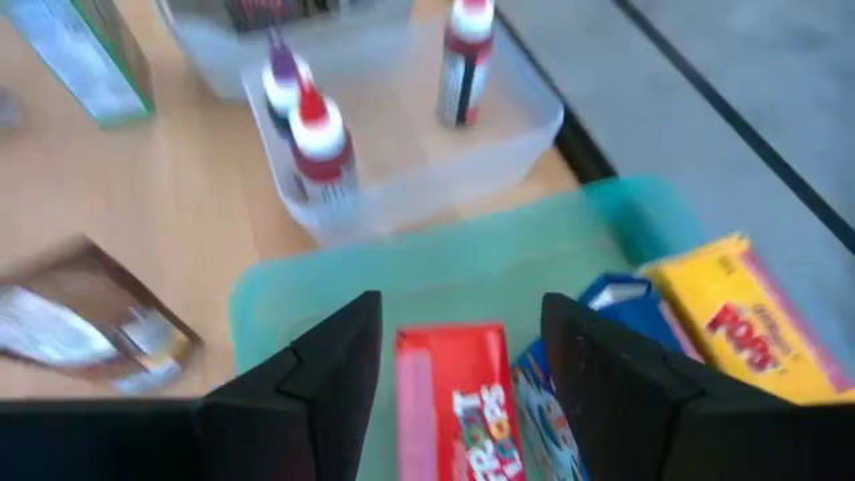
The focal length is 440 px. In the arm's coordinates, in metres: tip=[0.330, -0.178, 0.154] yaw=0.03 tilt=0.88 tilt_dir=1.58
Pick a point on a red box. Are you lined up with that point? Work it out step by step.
Red box: pixel (461, 402)
Going straight down, the gripper lands at: (454, 353)
Offset right in the image ≈ 0.002 m
Offset up in the image ≈ -0.016 m
Image right, in the arm's axes = (cos(yaw), sin(yaw)) = (cos(0.03), sin(0.03)) = (1.000, 0.030)
Image up, in the arm's axes = (-sin(yaw), cos(yaw)) = (-0.030, 1.000)
Move = offset right * image right + offset up * image up = 0.002 * (1.000, 0.030) + (-0.016) * (-0.030, 1.000) = (0.002, -0.016) m
New position = tip + move = (0.330, -0.178) + (0.002, -0.016) = (0.332, -0.194) m
Distance to move = sqrt(0.002^2 + (-0.016)^2) = 0.016 m
Lined up (within 0.02 m)? 0.016 < 0.02, so yes
